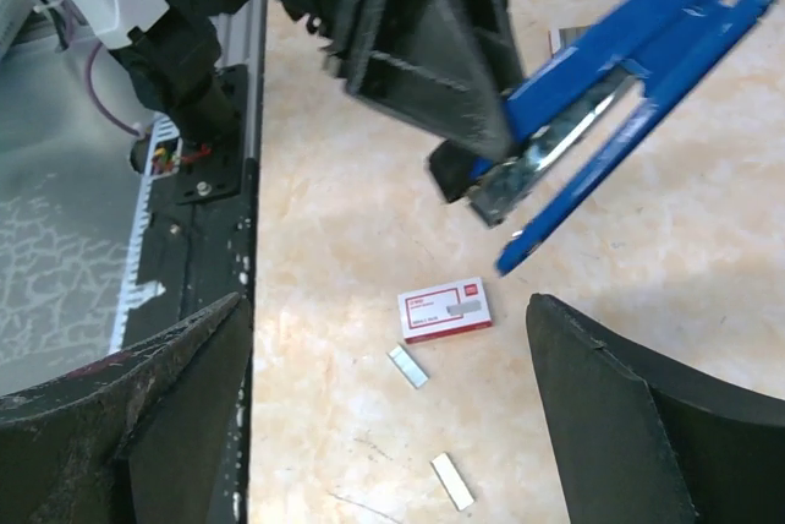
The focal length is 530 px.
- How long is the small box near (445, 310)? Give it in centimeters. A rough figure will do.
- About 7 cm, I think.
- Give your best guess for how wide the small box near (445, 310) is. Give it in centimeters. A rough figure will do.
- My estimate is 4 cm.
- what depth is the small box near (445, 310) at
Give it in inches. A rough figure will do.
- Somewhere near 16 in.
